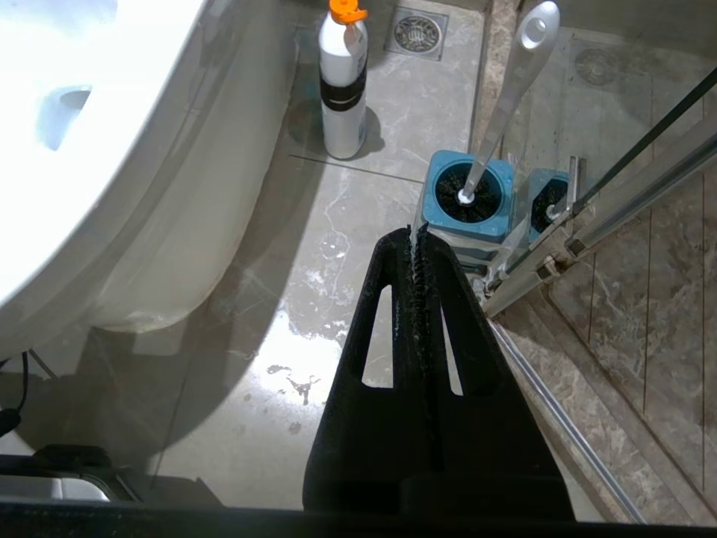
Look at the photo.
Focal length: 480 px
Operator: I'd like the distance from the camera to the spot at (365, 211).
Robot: 65.5cm
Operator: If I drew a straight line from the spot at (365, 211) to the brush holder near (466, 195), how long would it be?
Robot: 17.6cm
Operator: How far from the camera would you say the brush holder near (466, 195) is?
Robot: 51.4cm
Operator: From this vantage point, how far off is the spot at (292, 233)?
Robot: 63.8cm
